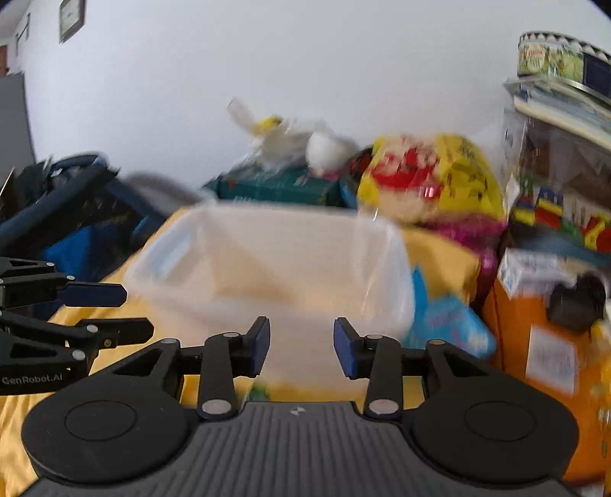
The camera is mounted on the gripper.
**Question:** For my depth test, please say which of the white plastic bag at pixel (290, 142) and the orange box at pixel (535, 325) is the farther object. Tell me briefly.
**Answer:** The more distant is the white plastic bag.

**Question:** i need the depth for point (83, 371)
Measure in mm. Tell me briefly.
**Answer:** 107 mm, roughly.

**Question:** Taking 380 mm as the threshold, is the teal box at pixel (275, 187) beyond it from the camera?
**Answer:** yep

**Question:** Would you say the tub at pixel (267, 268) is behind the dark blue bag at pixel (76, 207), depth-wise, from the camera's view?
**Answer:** nope

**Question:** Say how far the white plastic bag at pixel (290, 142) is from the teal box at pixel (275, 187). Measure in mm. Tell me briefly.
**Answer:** Just about 121 mm.

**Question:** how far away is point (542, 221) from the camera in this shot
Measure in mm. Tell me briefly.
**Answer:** 320 mm, roughly.

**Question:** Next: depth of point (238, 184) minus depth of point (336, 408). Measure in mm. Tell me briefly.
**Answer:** Roughly 553 mm farther from the camera.

